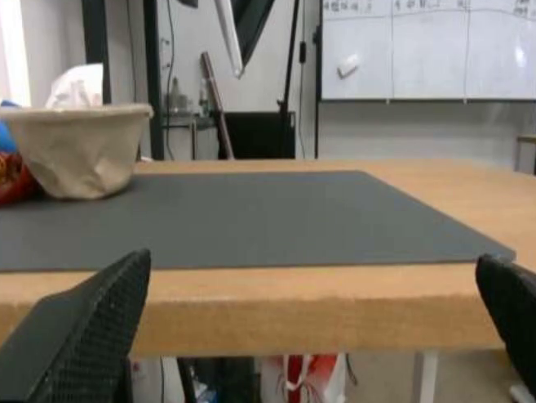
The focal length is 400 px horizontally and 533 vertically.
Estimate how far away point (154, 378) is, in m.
1.18
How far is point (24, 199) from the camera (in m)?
0.40
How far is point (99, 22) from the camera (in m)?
0.91
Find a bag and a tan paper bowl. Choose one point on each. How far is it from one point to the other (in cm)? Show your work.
Bag: at (302, 385), depth: about 138.4 cm
Tan paper bowl: at (79, 152), depth: about 37.1 cm
Offset across the image: about 50.5 cm
Depth offset = 138.4 - 37.1 = 101.3 cm
Distance = sqrt(offset across the image^2 + depth offset^2) = sqrt(50.5^2 + 101.3^2) = 113.2 cm
